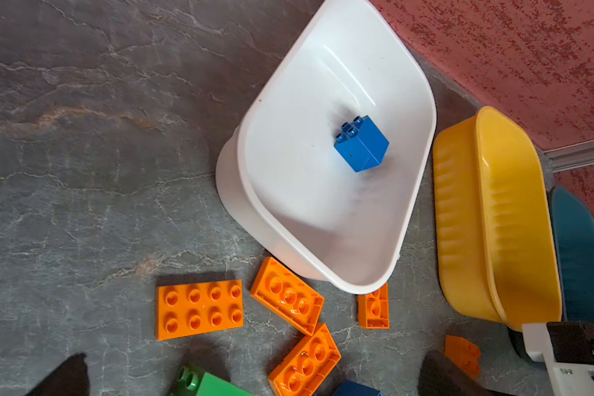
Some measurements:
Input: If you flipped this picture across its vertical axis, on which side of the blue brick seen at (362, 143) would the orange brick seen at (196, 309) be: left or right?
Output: right
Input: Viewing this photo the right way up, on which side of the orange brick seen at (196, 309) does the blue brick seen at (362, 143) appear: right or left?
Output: right
